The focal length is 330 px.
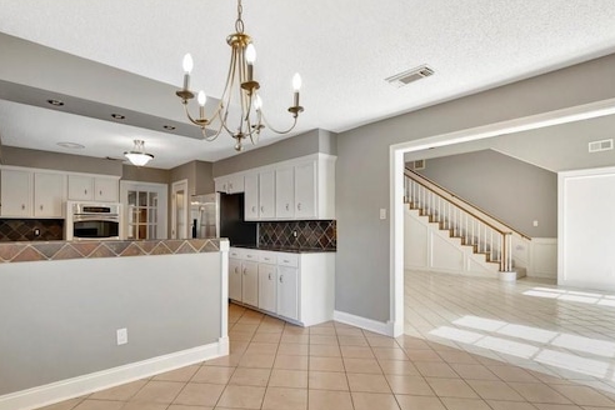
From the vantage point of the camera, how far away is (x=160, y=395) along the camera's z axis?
224cm

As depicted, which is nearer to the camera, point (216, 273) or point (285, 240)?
point (216, 273)

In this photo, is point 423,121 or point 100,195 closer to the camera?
point 423,121

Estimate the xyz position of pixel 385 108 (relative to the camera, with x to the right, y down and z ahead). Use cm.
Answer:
(78, -98, 358)

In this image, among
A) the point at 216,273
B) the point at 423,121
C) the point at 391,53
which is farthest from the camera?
the point at 423,121

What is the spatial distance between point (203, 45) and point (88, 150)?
3.93 meters

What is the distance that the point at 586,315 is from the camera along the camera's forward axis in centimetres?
462

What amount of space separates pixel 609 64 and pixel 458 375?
2.53 m

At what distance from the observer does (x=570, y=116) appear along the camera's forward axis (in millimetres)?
2768

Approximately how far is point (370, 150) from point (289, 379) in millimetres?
2657

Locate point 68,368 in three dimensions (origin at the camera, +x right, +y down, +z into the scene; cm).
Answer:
(-169, 115, 215)

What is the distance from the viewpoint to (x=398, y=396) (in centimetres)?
236

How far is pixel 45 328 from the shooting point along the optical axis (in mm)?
2077

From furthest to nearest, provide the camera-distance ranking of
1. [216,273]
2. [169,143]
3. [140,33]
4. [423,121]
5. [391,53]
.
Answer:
[169,143] → [423,121] → [216,273] → [391,53] → [140,33]

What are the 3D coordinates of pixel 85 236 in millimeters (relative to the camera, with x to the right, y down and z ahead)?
(-3679, 531, 5185)

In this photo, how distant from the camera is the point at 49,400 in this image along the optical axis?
6.71 feet

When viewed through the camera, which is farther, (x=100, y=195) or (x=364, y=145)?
(x=100, y=195)

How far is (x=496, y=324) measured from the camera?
165 inches

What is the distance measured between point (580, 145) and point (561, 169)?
495 millimetres

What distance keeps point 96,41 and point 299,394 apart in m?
2.79

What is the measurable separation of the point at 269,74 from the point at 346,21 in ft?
2.75

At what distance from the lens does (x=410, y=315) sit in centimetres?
457

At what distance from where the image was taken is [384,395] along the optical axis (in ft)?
7.78
